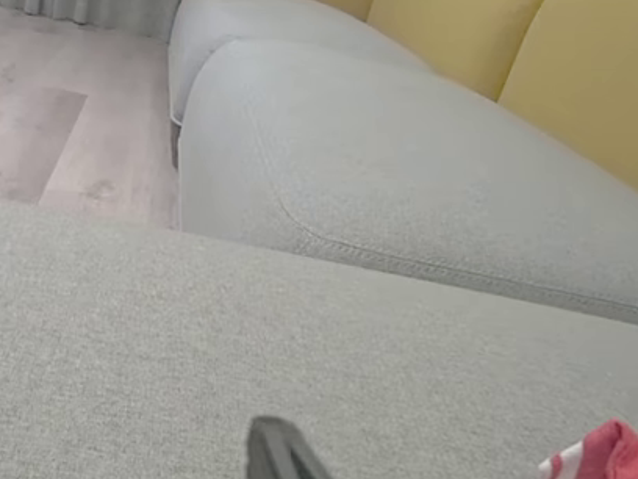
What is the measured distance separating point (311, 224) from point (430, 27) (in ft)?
5.360

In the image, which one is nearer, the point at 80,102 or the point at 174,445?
the point at 174,445

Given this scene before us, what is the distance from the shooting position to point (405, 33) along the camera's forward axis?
2.421 meters

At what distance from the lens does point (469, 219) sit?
77.5cm

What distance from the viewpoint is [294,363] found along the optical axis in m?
0.350

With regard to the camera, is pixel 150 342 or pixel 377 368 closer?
pixel 150 342

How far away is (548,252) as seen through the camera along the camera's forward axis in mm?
770

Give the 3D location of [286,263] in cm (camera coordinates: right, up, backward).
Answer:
(-2.0, -1.4, -48.3)

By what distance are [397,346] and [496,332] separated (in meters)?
0.079

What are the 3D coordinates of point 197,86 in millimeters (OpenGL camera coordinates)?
(-236, 297, -1554)

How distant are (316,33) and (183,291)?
1.587 m

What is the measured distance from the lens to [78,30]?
3407 mm

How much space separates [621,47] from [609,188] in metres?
0.460

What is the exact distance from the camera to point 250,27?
1830mm

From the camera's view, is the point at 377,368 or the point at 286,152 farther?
the point at 286,152

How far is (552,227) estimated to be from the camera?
816 millimetres

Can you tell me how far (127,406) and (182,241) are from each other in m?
0.205

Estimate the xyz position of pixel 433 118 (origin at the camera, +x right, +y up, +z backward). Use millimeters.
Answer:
(144, 158, -1159)

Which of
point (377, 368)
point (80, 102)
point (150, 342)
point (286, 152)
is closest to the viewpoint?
point (150, 342)

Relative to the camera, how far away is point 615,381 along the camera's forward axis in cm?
43.7

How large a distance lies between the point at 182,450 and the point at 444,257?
48.1 cm

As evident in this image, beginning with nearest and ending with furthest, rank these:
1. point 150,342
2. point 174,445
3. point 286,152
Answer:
point 174,445 < point 150,342 < point 286,152

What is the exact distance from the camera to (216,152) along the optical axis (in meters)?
1.097
